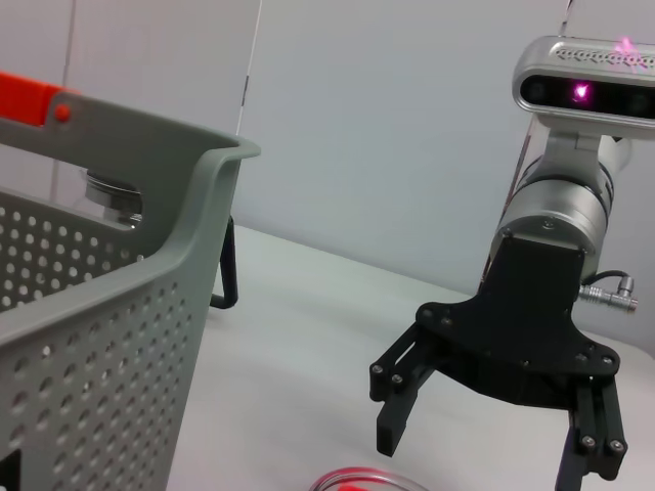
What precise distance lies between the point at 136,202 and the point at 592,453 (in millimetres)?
359

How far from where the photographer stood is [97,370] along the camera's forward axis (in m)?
0.20

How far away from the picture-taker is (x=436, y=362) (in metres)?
0.32

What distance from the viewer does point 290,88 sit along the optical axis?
0.86 m

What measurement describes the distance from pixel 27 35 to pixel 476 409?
21.69 inches

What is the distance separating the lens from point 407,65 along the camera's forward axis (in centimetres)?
80.6

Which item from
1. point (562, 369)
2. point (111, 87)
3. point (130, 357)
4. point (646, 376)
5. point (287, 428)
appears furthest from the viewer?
point (111, 87)

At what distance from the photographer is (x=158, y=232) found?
1.059ft

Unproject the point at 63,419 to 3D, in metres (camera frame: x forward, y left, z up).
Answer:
(0.190, 0.077, -0.051)

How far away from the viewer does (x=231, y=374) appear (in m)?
0.47

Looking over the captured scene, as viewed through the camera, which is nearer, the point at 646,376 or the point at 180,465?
the point at 180,465

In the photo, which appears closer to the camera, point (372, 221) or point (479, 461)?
point (479, 461)

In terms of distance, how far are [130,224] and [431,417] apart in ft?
0.92

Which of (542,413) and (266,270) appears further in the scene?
(266,270)

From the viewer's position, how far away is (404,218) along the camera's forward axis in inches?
33.14

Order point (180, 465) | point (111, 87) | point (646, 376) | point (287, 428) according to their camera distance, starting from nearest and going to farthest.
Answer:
point (180, 465) < point (287, 428) < point (646, 376) < point (111, 87)

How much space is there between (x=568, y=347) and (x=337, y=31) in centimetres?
63.4

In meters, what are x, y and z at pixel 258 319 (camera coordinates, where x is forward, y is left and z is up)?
(0.587, 0.058, -0.066)

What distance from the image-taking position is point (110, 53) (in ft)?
3.06

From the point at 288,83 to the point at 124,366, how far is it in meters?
0.70

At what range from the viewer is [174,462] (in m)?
0.36

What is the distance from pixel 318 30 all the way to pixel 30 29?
1.190ft

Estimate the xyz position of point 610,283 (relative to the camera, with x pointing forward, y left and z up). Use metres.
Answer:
(0.773, -0.356, -0.042)
